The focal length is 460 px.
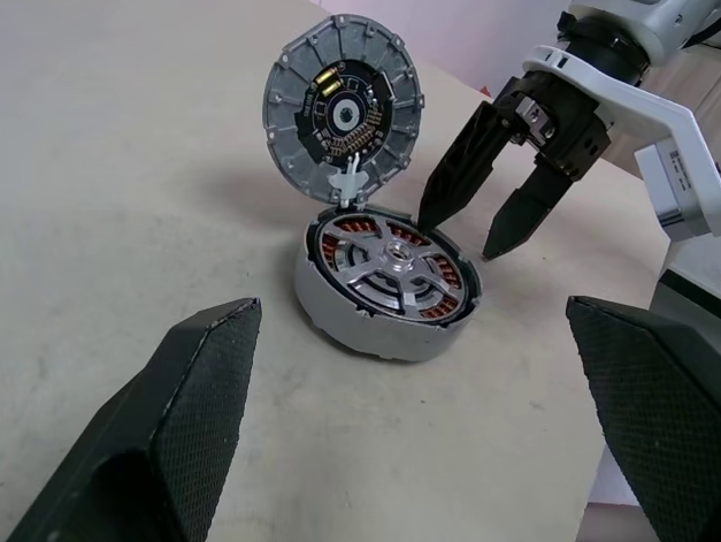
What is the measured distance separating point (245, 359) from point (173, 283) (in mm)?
129

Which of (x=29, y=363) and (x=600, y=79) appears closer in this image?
(x=29, y=363)

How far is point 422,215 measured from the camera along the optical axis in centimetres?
25.2

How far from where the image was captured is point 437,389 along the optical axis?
0.690 feet

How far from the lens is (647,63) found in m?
0.227

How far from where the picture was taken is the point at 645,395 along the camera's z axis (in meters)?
0.074

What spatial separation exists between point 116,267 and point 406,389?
0.469 feet

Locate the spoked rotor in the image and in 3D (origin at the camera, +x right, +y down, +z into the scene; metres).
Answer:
(391,274), at (0.015, 0.002, 0.219)

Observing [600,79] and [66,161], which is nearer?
[600,79]

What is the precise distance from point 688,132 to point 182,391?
20.9cm

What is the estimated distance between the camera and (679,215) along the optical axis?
0.185 m

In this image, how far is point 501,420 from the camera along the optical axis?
0.208 metres

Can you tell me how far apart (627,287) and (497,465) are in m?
0.224

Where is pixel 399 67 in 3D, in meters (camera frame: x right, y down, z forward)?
(0.020, -0.105, 0.233)

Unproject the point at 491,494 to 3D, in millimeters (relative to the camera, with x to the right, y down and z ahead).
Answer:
(52, 89, 178)

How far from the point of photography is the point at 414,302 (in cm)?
21.2

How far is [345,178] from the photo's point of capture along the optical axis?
23.9 centimetres

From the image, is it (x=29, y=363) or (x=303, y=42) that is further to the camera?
(x=303, y=42)
